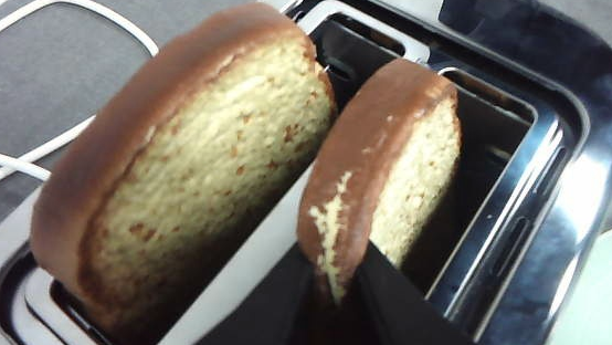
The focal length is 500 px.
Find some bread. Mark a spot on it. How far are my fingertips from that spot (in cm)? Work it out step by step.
Where the fingertips would meet: at (338, 247), depth ≈ 12.3 cm
Bread: at (189, 156), depth ≈ 14.0 cm
Ahead = object depth - fingertip depth = 14.0 - 12.3 = 1.7 cm
Right of the fingertips ≈ -4.1 cm
Down from the fingertips ≈ -2.1 cm
Straight-line distance = sqrt(ahead^2 + right^2 + down^2) = sqrt(1.7^2 + (-4.1)^2 + (-2.1)^2) = 4.9 cm
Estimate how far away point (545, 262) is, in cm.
14.9
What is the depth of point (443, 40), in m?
0.20
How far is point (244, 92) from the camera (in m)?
0.15
